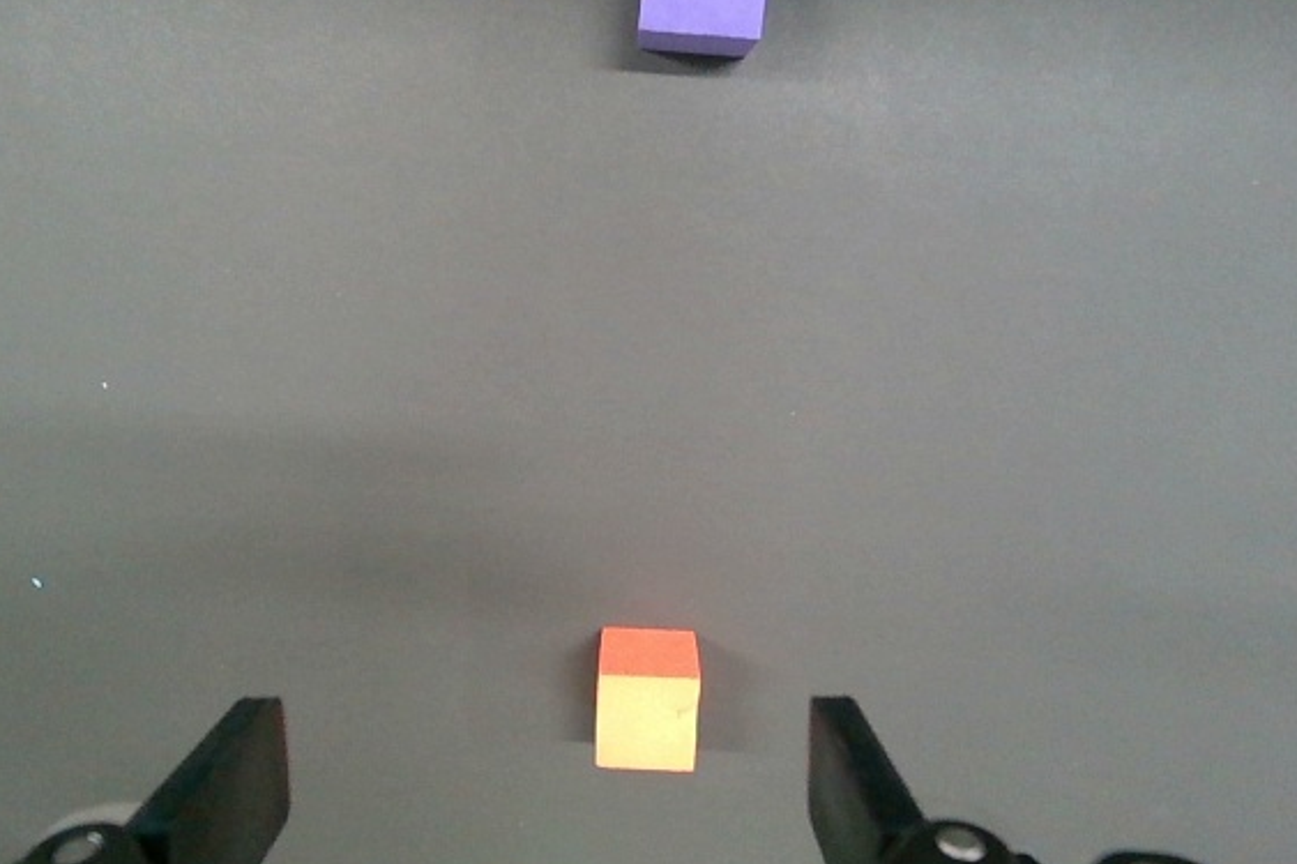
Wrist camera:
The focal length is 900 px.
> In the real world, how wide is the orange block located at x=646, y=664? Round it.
6 centimeters
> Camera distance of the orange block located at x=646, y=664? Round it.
54 centimeters
